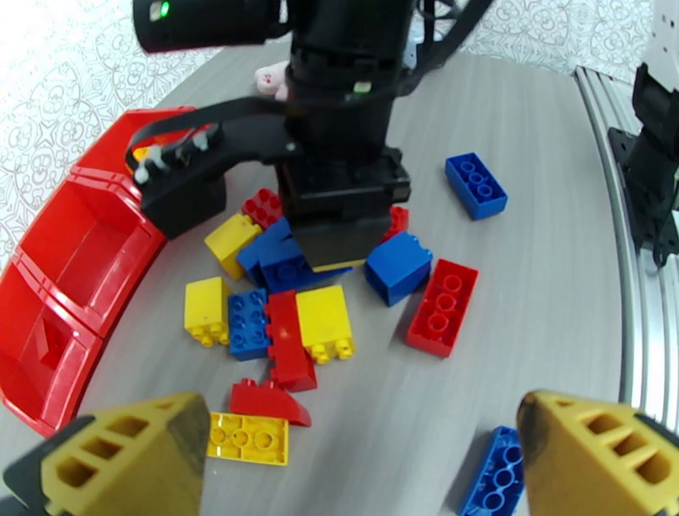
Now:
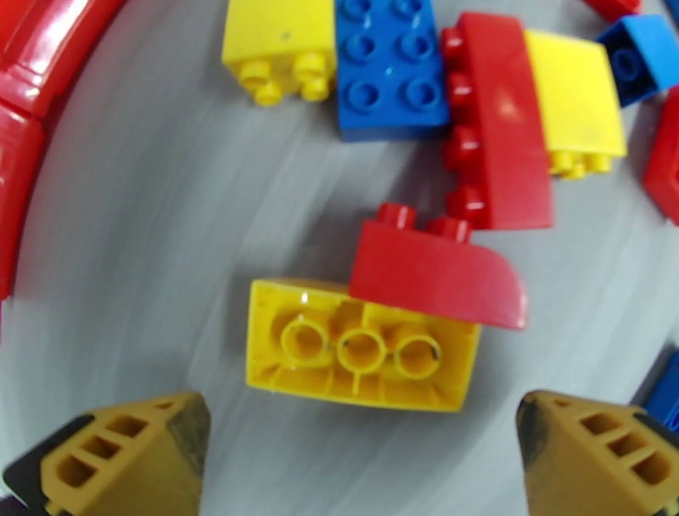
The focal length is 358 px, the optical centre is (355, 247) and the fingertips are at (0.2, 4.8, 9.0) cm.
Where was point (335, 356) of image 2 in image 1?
[231, 441]
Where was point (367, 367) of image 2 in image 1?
[244, 445]
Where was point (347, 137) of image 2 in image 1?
[240, 359]
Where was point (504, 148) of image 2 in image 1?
[283, 350]
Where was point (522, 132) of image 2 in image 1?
[290, 342]
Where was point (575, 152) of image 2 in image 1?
[321, 343]
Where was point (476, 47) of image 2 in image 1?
[272, 311]
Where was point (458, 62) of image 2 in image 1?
[272, 318]
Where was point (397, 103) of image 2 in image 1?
[250, 340]
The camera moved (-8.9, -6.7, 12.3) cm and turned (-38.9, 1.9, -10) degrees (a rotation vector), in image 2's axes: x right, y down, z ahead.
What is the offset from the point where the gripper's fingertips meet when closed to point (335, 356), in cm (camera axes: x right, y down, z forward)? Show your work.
Same point in image 1: (231, 441)
Lens distortion: too large to triangulate
Estimated depth ≈ 10.2 cm
Right of the camera = (x − centre x) × depth / focal length = (335 − 355) × 10.2 / 358 = -0.6 cm
Down from the camera = (y − centre y) × depth / focal length = (356 − 247) × 10.2 / 358 = 3.1 cm
From the fingertips = (right, down, depth) − fingertips = (-0.6, 3.1, 10.2) − (0.2, 4.8, 9.0) = (-0.8, -1.7, 1.2) cm
If I closed now, would that point be between the fingertips? no
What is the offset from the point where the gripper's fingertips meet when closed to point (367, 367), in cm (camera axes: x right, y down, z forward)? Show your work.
Same point in image 1: (244, 445)
Lens distortion: too large to triangulate
Estimated depth ≈ 9.6 cm
Right of the camera ≈ 0.3 cm
Down from the camera ≈ 3.4 cm
From the fingertips = (right, down, depth) − fingertips = (0.3, 3.4, 9.6) − (0.2, 4.8, 9.0) = (0.1, -1.4, 0.6) cm
If I closed now, would that point be between the fingertips? maybe
